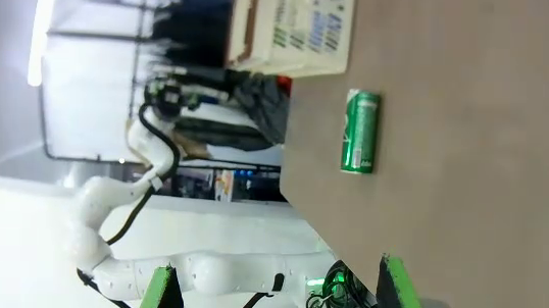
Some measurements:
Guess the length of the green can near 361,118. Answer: 13.1 centimetres
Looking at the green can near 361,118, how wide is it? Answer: 5.3 centimetres
